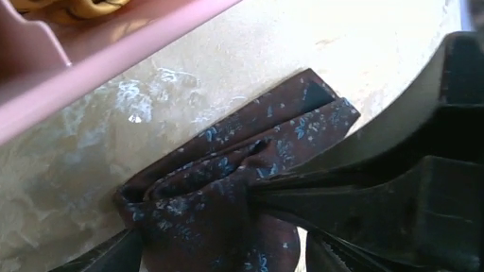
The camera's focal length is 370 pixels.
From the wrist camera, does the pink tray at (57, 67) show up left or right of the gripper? left
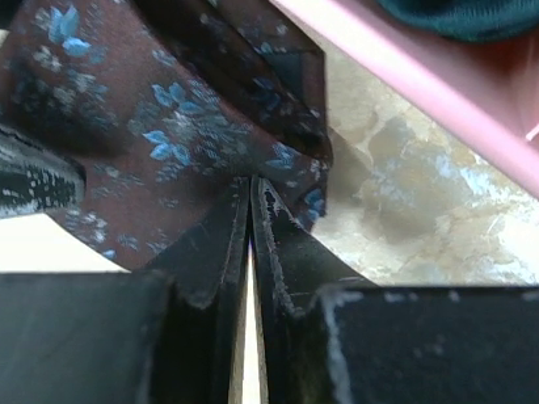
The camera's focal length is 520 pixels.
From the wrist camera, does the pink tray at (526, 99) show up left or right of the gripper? right
